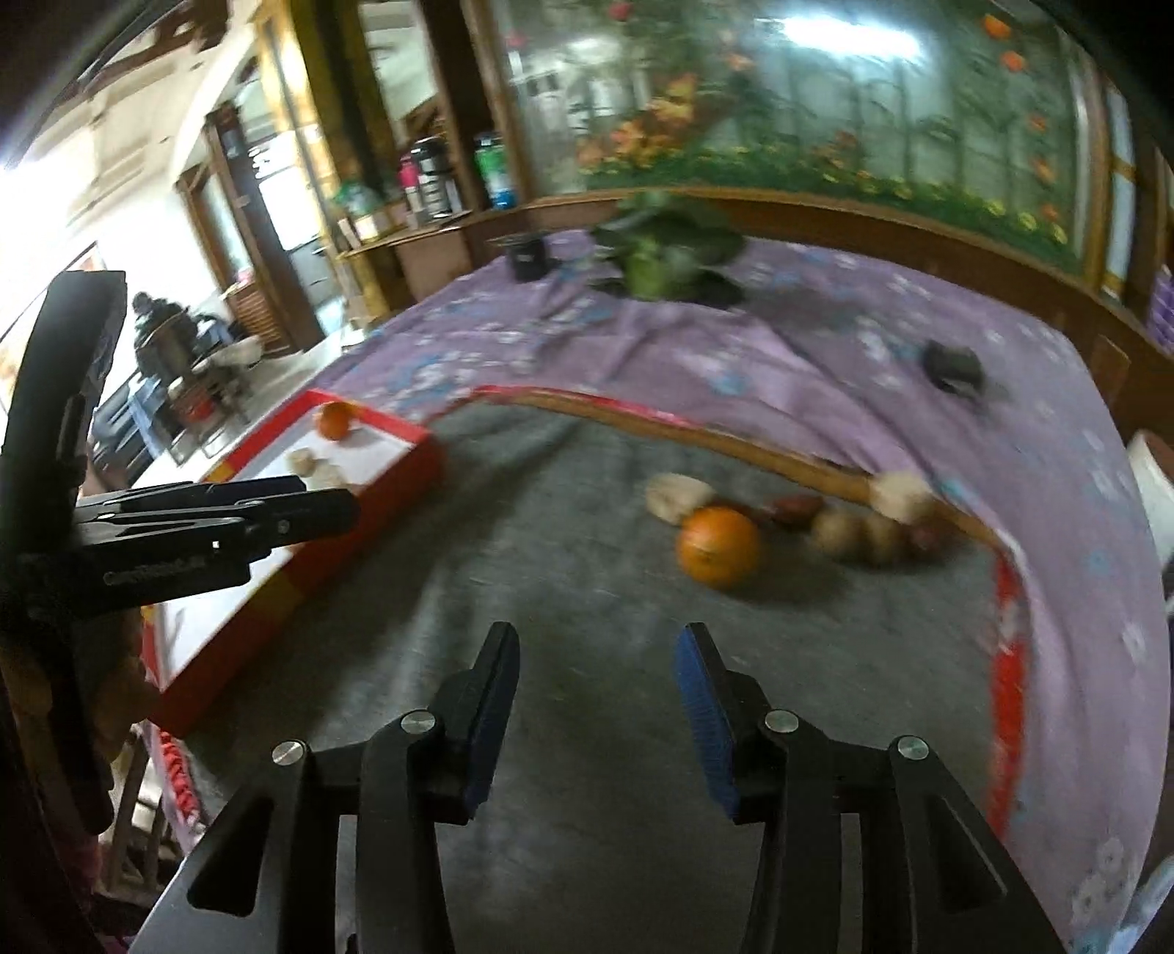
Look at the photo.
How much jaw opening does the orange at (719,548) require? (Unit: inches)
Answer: 1.4 inches
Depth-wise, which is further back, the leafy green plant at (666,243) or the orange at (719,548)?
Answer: the leafy green plant
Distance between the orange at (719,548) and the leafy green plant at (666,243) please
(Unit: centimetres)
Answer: 32.2 centimetres
